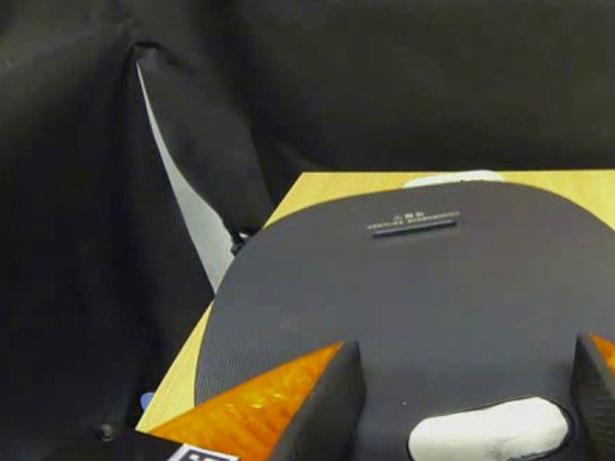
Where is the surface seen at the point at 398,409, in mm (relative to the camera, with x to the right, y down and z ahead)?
(27, 74, 149)

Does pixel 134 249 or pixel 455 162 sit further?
pixel 134 249

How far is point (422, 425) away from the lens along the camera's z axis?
5.55 inches

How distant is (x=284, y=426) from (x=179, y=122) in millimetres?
897

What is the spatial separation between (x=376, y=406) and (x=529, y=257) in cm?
11.0

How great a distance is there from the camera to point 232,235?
1101 mm

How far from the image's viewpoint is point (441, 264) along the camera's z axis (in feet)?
0.688

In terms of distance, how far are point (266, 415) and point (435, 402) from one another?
0.064m

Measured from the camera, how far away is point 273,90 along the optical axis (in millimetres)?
773

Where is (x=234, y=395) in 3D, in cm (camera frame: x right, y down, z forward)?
(-2.6, 5.7, 13.0)

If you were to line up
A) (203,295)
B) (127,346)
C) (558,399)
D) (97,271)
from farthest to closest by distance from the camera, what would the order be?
1. (203,295)
2. (127,346)
3. (97,271)
4. (558,399)

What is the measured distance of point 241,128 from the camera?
36.40 inches

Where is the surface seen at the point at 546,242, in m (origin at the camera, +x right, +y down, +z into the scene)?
(0.117, 0.010, 0.201)

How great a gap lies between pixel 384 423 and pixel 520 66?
61.6 cm

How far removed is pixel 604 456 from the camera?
3.66 inches

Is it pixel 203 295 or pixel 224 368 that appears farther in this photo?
pixel 203 295

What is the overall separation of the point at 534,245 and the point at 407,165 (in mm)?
576

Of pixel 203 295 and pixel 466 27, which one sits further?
pixel 203 295

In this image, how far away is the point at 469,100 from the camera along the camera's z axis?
0.634 m

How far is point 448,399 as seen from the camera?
147 mm

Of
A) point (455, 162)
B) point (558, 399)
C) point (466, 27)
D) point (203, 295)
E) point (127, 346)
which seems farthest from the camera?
point (203, 295)

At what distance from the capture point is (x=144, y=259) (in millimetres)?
960

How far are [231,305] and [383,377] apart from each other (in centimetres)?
8.9
